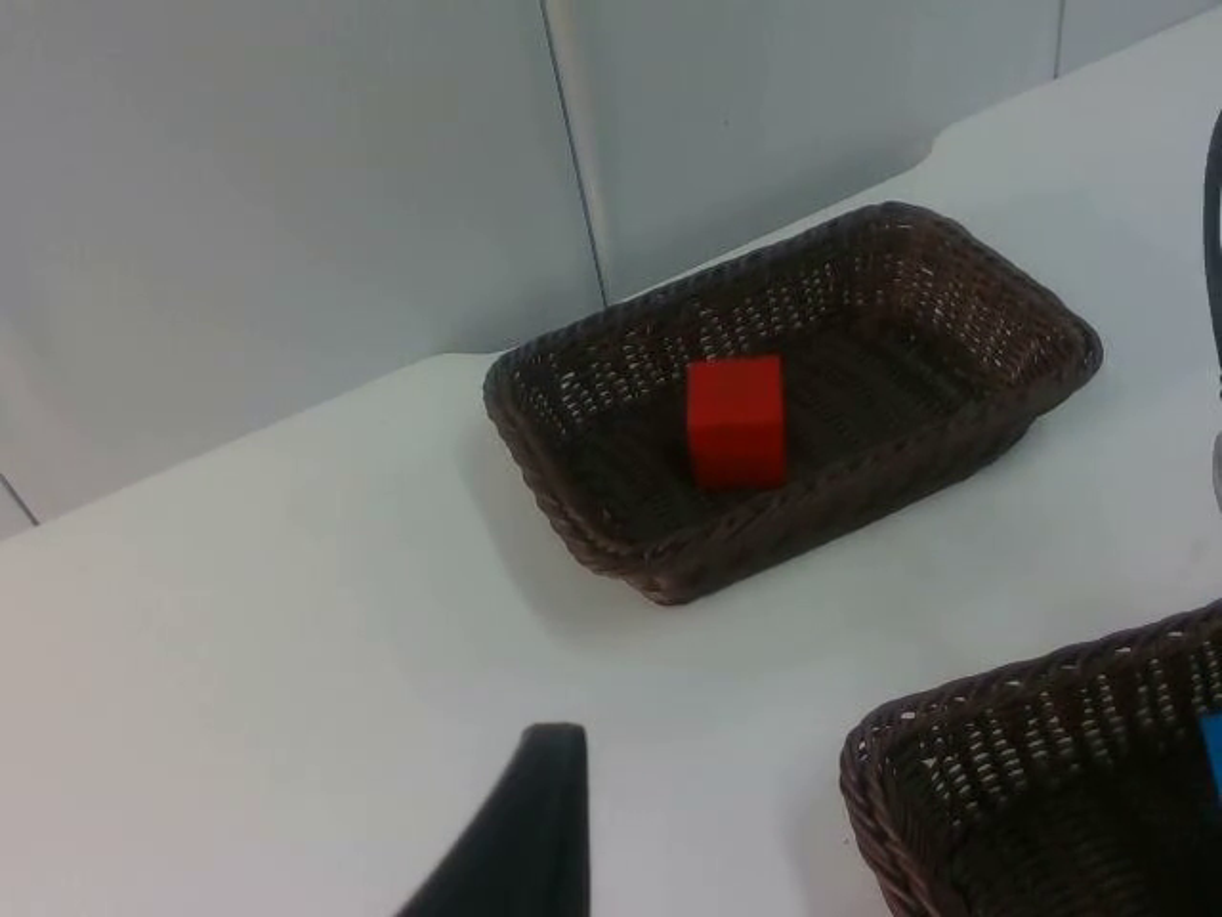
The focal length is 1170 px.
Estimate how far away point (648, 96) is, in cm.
75.4
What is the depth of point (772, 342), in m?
0.71
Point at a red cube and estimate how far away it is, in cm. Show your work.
Pixel: (739, 423)
Opposite edges: (733, 359), (738, 490)
Size in the image = √((738 − 733)² + (490 − 359)²) = 131 px
True size ≈ 7.1 cm
Depth = focal length × true size / size in the image = 1170 × 7.1 / 131 = 63.4 cm
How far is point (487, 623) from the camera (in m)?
0.62
